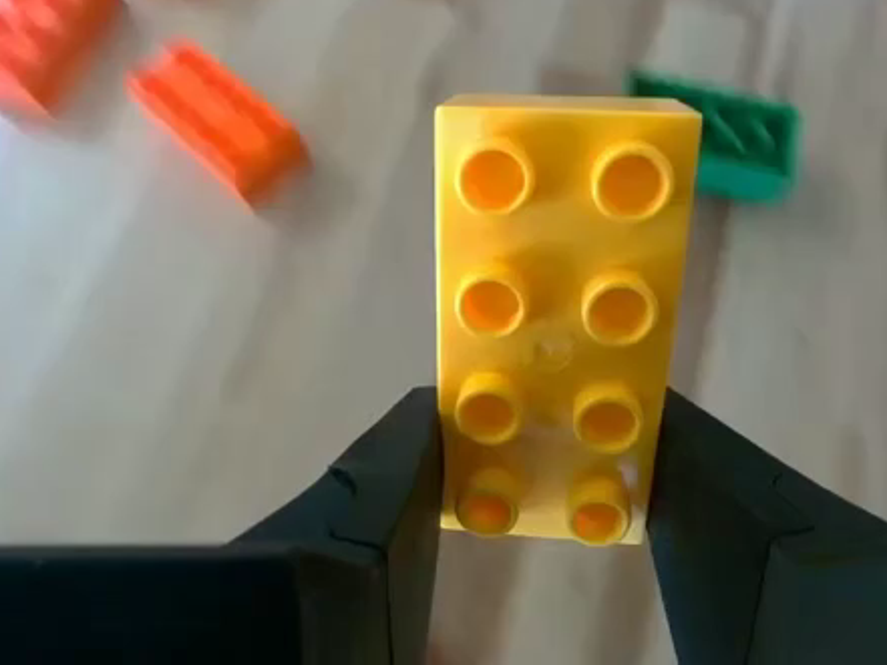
required jaw opening for the red-orange block near (216, 113) (m)	0.031
physical length of the red-orange block near (216, 113) (m)	0.065
far object the yellow block near (564, 169) vs the orange brick near (45, 13)	orange brick
